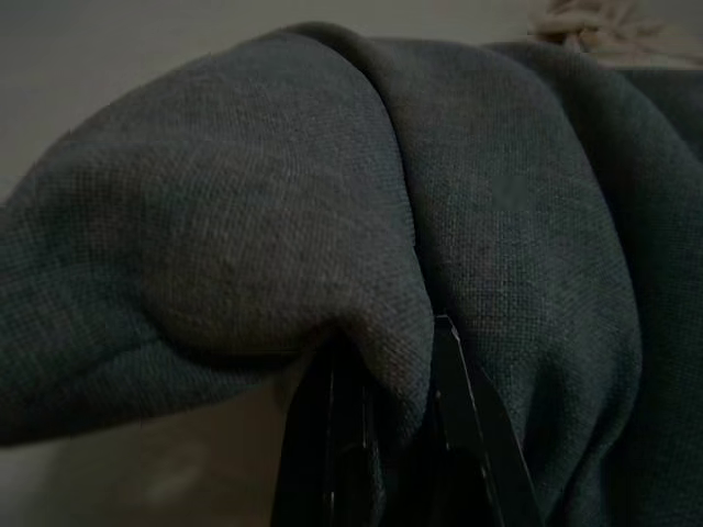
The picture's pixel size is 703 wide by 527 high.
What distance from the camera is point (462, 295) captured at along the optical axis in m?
0.088

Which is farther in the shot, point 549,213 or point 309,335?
point 549,213

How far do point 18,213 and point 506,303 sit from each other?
0.083 metres

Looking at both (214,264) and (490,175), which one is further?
(490,175)

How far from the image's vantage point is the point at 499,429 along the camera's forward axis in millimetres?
68

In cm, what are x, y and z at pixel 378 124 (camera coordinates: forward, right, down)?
(10.5, 0.5, -3.2)

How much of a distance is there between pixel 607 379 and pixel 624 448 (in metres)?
0.016

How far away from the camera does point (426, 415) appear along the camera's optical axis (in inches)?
2.87

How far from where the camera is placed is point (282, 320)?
6.7 centimetres

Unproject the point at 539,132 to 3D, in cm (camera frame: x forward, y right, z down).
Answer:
(11.1, 4.6, -3.2)

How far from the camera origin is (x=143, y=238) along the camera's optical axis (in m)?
0.068

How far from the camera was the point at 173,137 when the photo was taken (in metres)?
0.074

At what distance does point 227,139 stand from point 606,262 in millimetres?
82

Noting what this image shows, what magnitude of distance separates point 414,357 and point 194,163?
4.6 cm

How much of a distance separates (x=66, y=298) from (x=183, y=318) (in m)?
0.017

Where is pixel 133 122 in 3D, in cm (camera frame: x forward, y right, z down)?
(7.9, -3.9, -2.5)

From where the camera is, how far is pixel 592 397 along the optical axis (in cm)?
8.6

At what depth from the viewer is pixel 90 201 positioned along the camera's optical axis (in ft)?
0.221

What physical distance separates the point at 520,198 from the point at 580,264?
0.062 ft

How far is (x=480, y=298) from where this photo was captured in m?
0.087
